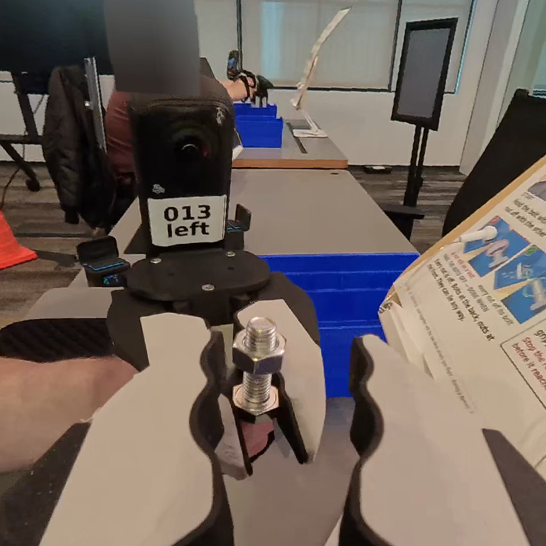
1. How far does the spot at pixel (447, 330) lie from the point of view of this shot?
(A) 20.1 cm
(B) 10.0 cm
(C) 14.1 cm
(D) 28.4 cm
D
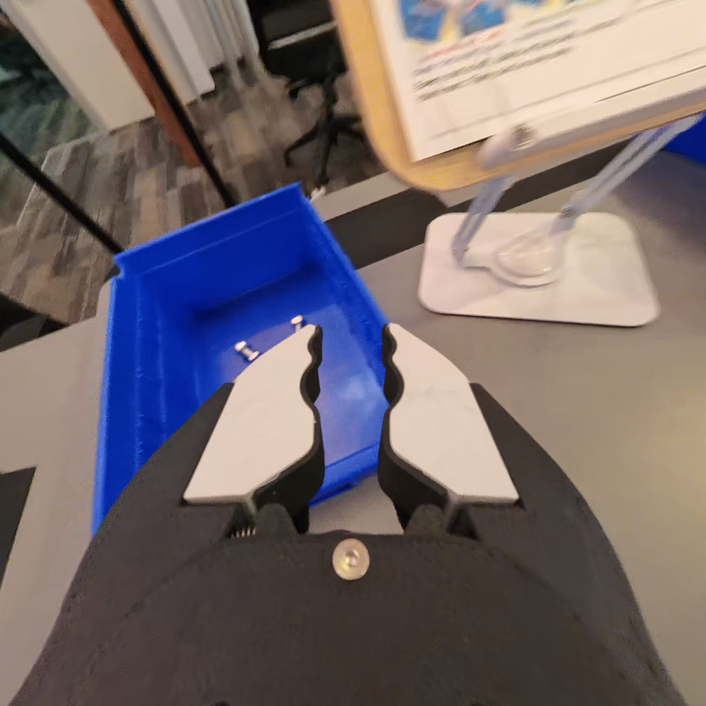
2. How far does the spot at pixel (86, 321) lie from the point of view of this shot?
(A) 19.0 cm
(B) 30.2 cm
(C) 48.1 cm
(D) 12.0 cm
C
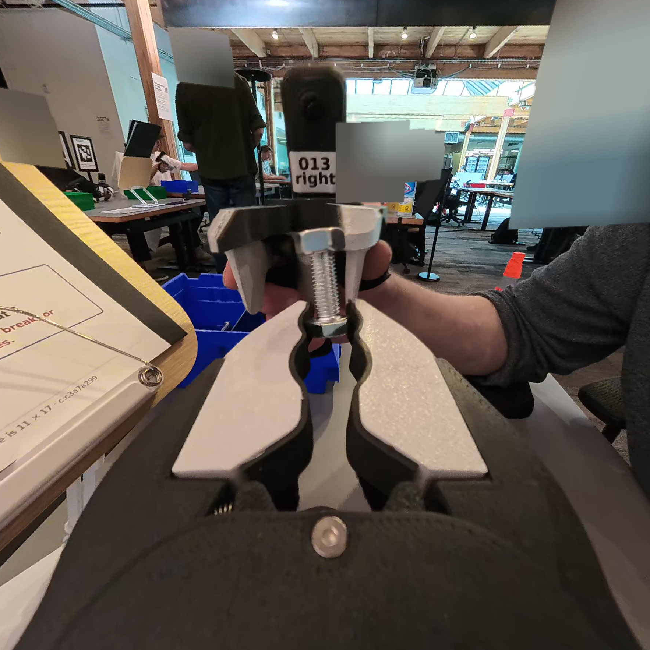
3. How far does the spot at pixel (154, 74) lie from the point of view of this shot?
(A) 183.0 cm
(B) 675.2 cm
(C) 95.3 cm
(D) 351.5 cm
D
